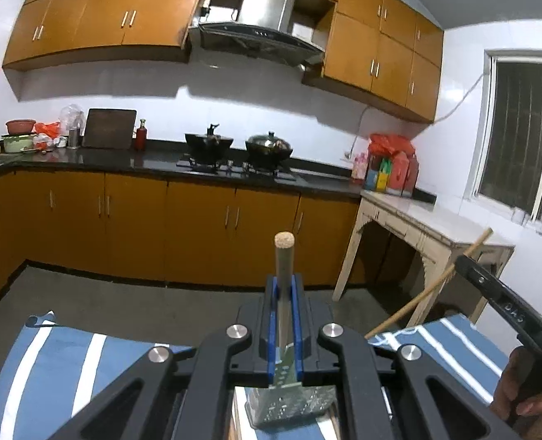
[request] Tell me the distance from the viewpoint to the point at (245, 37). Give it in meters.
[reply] 1.23 m.
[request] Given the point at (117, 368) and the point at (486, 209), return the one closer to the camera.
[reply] The point at (117, 368).
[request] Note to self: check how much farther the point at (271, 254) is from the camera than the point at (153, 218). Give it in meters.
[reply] 0.27 m.
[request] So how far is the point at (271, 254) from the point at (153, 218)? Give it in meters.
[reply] 0.75 m.
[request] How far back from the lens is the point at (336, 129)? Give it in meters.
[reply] 1.98 m.
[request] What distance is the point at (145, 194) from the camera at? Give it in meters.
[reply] 1.28 m.
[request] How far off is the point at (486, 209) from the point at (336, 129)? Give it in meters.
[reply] 1.37 m.
